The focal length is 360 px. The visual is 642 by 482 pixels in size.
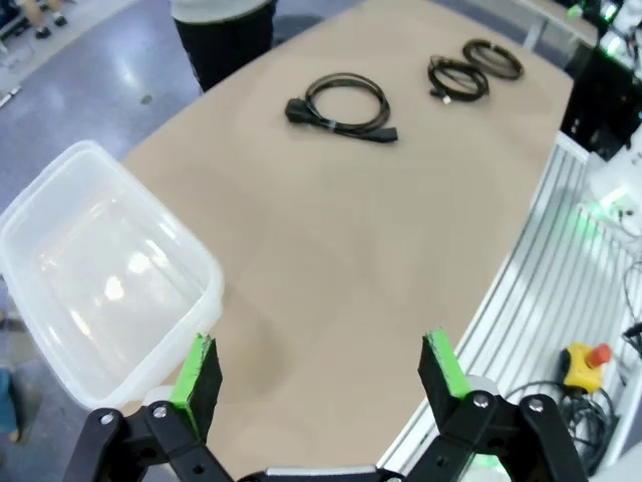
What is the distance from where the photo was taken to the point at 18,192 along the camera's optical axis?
1.537 meters

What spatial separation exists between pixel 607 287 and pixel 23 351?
212.2 cm

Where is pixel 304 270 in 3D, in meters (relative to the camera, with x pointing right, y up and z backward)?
(-0.022, -0.030, -0.478)

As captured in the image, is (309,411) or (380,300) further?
(380,300)

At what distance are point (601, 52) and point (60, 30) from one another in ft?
13.438

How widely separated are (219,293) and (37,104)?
2.630 meters

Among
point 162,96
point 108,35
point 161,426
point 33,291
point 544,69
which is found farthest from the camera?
point 108,35

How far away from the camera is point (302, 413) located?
39.8cm

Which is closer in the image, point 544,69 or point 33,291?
point 33,291

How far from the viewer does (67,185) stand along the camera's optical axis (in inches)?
17.25

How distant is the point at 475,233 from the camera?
51.5 cm

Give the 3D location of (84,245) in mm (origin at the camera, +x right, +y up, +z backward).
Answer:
(-351, 4, -462)

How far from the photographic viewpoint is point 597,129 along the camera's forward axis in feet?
5.059

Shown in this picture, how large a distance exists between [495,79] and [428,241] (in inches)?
19.09

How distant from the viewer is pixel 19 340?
4.025ft

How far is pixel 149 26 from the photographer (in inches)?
88.06

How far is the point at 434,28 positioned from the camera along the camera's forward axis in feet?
2.573

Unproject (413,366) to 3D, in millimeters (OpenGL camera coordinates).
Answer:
(116, -147, -427)

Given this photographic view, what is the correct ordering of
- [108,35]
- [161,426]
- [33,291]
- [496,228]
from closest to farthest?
1. [161,426]
2. [33,291]
3. [496,228]
4. [108,35]

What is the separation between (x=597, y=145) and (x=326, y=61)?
2.010 meters

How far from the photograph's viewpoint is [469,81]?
0.685 meters

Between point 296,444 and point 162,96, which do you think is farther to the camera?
point 162,96

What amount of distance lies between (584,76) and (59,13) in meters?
4.109
